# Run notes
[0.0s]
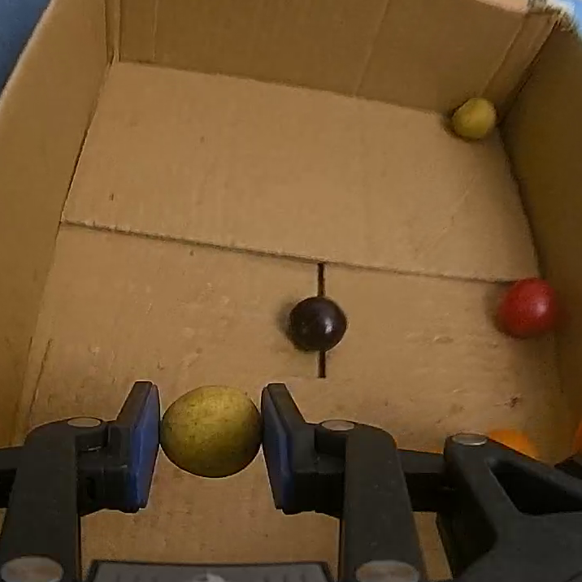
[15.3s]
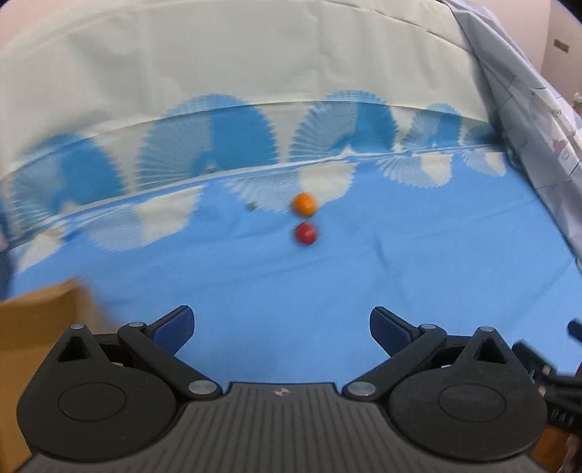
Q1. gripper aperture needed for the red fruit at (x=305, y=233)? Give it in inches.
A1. approximately 1.4 in

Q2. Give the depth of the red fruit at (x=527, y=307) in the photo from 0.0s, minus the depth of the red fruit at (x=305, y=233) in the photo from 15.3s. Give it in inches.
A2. -4.7 in

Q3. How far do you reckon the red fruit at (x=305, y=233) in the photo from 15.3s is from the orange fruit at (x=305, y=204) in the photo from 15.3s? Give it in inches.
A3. approximately 2.3 in

